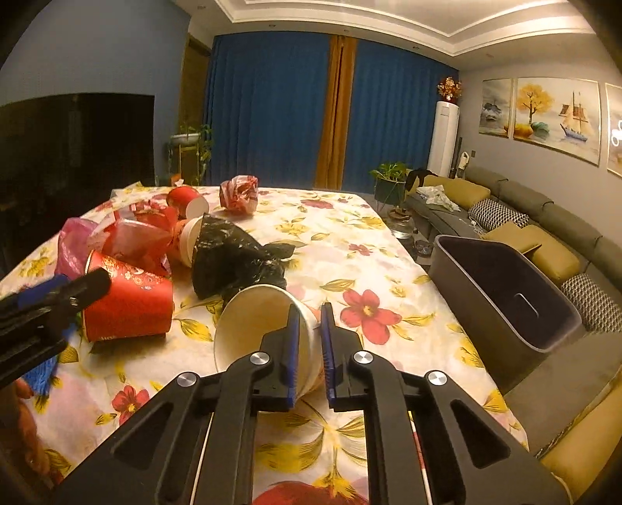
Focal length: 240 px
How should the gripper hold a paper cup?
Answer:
Gently, so it isn't crushed.
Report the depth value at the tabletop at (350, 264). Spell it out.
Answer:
Three hundred thirty millimetres
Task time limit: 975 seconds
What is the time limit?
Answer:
The time limit is 975 seconds.
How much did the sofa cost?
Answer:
Can't tell from the photo.
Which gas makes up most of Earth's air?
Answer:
Nitrogen.
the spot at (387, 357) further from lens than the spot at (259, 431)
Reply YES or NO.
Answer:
YES
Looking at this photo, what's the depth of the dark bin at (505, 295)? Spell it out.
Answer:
Three hundred forty millimetres
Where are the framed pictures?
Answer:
The framed pictures are on the wall above the sofa.
